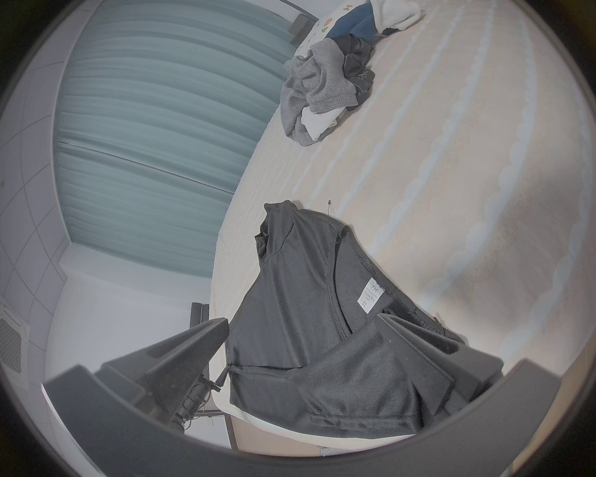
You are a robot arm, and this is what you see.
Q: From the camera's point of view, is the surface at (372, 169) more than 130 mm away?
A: yes
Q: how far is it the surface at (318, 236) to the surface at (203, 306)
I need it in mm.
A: 2537 mm
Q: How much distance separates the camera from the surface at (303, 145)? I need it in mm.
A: 357 mm
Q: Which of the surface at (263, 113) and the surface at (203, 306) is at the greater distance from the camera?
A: the surface at (203, 306)
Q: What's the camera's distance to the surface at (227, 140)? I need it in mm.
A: 1244 mm
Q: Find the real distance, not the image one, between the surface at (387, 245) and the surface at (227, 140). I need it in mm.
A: 1588 mm
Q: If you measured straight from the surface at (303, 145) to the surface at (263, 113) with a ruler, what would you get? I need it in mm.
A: 1239 mm
